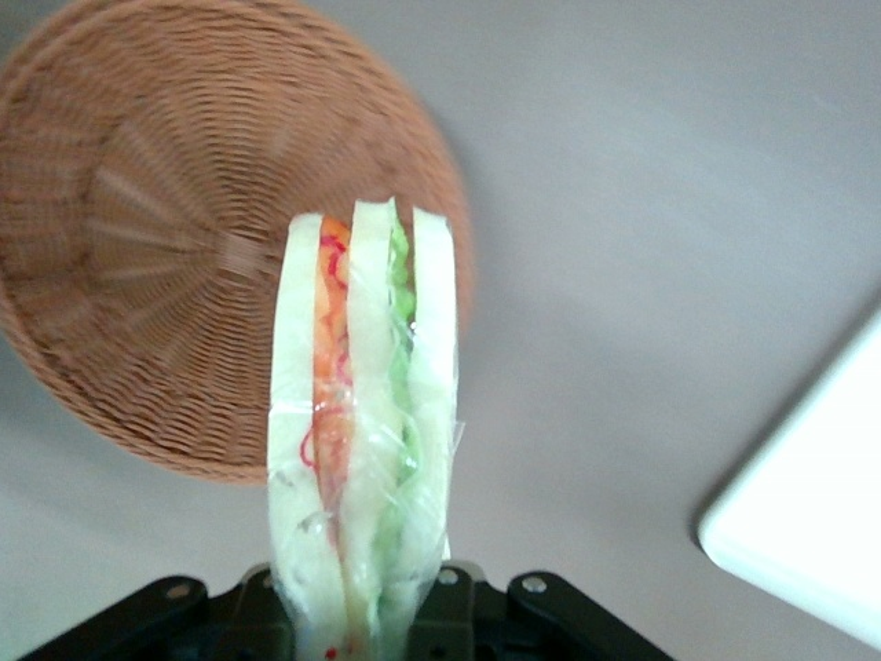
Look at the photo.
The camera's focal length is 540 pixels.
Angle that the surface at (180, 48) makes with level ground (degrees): 50 degrees
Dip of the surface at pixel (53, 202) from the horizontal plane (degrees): 52 degrees
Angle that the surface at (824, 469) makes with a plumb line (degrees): 90 degrees
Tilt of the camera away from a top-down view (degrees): 17 degrees
